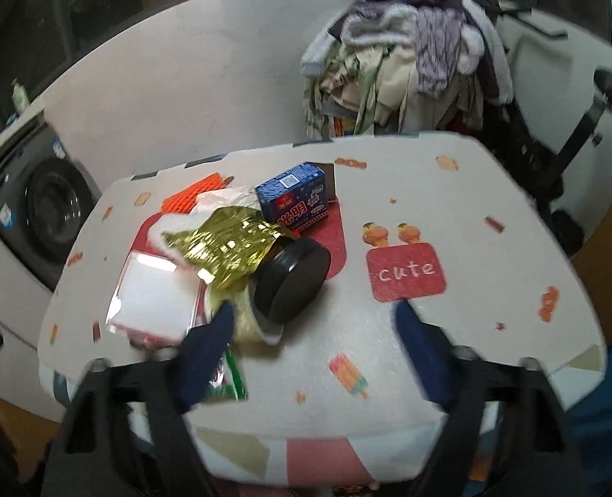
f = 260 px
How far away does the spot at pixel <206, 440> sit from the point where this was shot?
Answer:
approx. 8.0 in
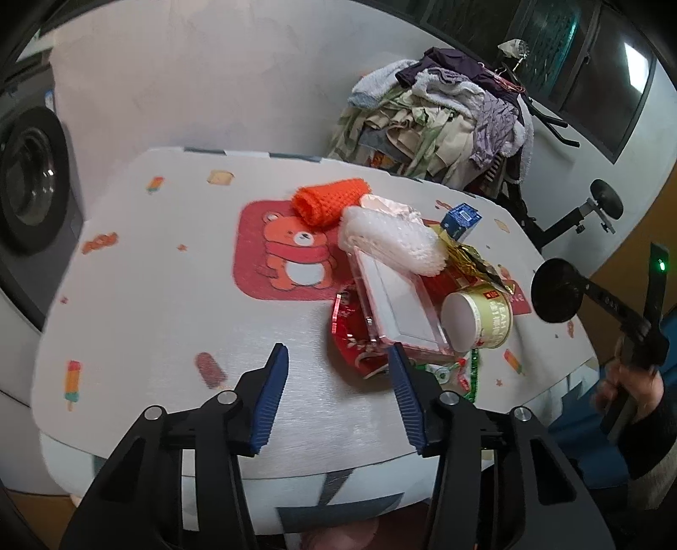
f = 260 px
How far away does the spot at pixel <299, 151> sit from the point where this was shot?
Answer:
approx. 43.9 in
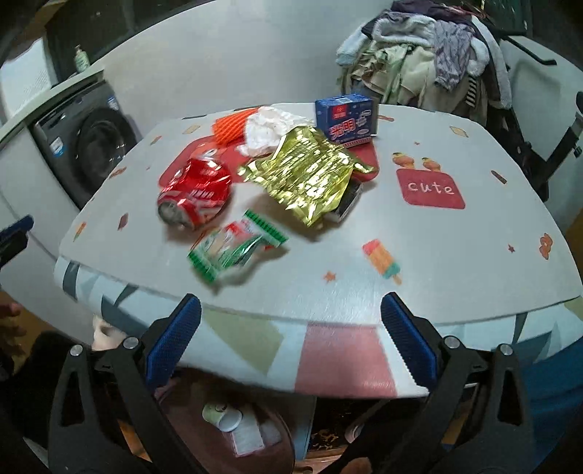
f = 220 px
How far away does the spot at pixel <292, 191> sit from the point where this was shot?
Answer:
approx. 9.1 in
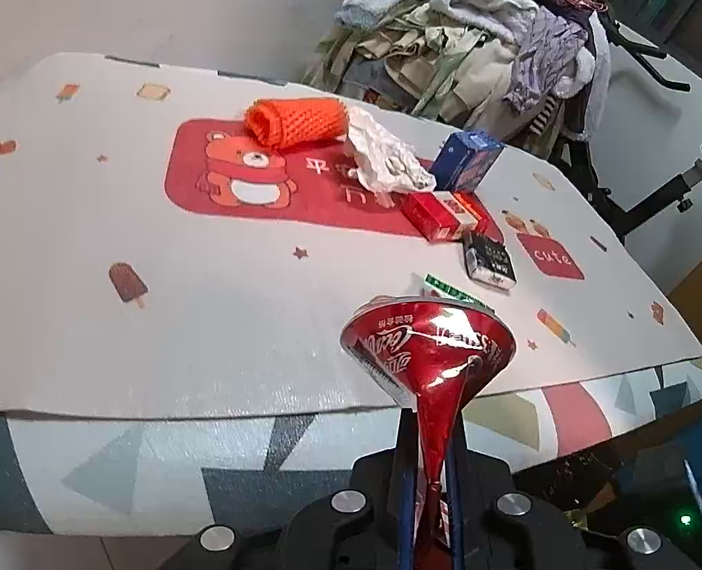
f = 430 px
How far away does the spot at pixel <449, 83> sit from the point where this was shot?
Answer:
approx. 34.8 in
